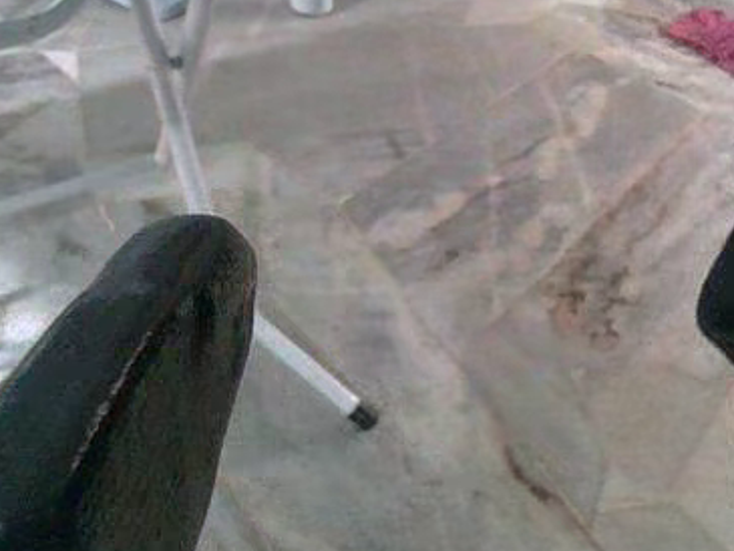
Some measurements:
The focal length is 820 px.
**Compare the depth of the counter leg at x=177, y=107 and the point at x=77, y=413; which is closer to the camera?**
That would be the point at x=77, y=413.

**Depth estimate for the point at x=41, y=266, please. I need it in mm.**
Roughly 1115 millimeters from the viewpoint.

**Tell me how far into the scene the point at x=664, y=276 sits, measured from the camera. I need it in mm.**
That's 1205 millimeters.

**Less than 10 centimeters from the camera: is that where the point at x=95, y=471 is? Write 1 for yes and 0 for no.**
1

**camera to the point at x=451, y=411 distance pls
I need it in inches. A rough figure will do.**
Roughly 40 inches from the viewpoint.

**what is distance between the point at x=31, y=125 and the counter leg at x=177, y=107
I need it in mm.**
It comes to 535 millimeters.

